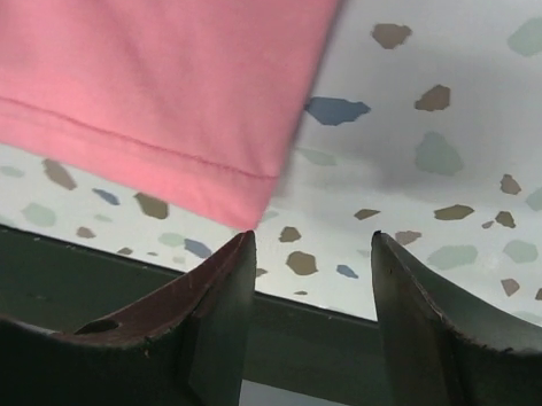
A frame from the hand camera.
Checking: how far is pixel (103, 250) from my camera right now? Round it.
9in
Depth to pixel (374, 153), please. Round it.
6in
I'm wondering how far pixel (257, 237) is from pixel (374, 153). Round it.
3in
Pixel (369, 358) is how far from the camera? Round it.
10in
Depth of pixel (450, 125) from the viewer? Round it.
5in
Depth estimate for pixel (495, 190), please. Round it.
6in
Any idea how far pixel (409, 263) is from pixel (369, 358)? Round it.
7in
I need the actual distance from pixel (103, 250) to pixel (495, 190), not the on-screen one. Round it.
7in
